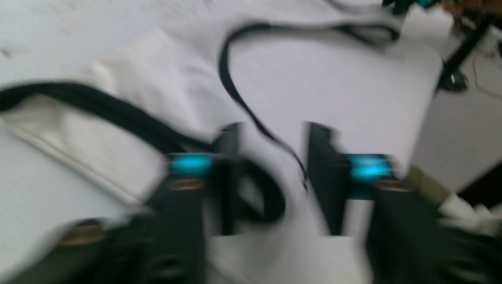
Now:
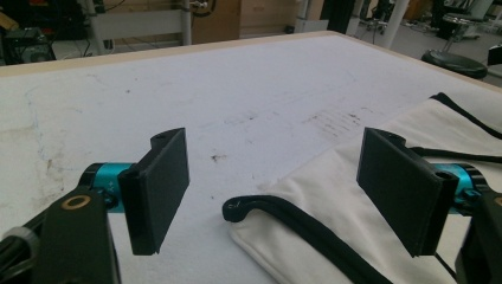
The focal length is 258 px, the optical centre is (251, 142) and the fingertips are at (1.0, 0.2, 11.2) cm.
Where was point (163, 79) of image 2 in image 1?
out of view
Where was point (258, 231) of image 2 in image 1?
[48, 121]
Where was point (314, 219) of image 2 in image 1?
[108, 96]
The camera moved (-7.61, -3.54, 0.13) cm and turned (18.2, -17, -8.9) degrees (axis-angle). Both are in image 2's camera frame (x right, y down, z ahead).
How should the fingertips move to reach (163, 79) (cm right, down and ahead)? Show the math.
Match in image 1: out of view, so can't triangulate
Estimated depth ≈ 33.6 cm
Right of the camera = (x − centre x) × depth ÷ focal length = (163 − 251) × 33.6 ÷ 258 = -11.5 cm
Down from the camera = (y − centre y) × depth ÷ focal length = (79 − 142) × 33.6 ÷ 258 = -8.2 cm
Offset = (right, down, depth) − fingertips = (-11.5, -8.2, 33.6) − (1.0, 0.2, 11.2) = (-12.5, -8.4, 22.4) cm
Would the fingertips close on that exact spot? no
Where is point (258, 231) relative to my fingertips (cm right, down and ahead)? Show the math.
Match in image 1: (48, 121)
Lens distortion: small
With the camera's turn undone = (48, 121) rotated by (-18.2, 17, 8.9) degrees = (149, 180)
Disparity in x = 149 − 258 = -109 px
Pixels from centre = 149 − 251 = -102 px
Depth = (focal length × move right − pixels from centre × move ahead) ÷ disparity = (258 × (-7.61) − (-102) × 0.13) ÷ (-109) = (-1963.38 − (-13.26)) ÷ (-109) = -1950.12 ÷ (-109) = 17.9 cm
Right of the camera = (x − centre x) × depth ÷ focal length = (258 − 251) × 17.9 ÷ 258 = 0.5 cm
Down from the camera = (y − centre y) × depth ÷ focal length = (231 − 142) × 17.9 ÷ 258 = 6.2 cm
Offset = (right, down, depth) − fingertips = (0.5, 6.2, 17.9) − (1.0, 0.2, 11.2) = (-0.5, 6.0, 6.7) cm
Would the fingertips close on that exact spot? no
